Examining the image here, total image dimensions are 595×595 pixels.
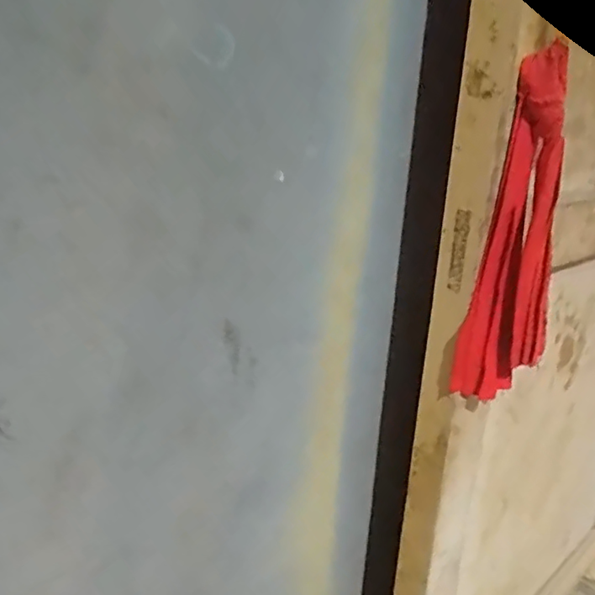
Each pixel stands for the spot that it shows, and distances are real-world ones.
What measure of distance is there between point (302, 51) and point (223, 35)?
7.6cm

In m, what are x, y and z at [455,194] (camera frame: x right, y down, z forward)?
(0.148, -0.097, 0.530)

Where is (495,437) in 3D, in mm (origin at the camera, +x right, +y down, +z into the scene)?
(241, 171, 689)

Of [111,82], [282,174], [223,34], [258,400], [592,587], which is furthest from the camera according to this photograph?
[592,587]

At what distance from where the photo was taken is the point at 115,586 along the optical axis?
1.409 feet

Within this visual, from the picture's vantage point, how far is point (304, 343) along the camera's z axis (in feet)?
1.793

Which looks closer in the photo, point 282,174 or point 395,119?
point 282,174

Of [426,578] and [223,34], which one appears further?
[426,578]

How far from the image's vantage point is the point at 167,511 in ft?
1.487

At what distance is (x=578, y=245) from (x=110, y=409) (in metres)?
0.575

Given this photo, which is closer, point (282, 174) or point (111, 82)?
point (111, 82)

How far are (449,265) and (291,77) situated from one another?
0.231m

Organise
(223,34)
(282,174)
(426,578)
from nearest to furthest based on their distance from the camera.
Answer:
(223,34), (282,174), (426,578)

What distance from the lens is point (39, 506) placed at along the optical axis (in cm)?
36.6

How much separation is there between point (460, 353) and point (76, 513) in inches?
14.43

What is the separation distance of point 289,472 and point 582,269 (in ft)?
1.573

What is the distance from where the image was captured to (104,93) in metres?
0.328

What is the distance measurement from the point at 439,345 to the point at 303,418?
0.505 feet

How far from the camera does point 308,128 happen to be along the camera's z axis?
46.2 centimetres

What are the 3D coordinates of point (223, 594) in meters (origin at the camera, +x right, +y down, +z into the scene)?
(-0.067, 0.270, 0.513)

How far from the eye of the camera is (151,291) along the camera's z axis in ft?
1.273

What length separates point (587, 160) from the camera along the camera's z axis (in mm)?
670

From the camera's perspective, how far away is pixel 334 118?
1.595ft
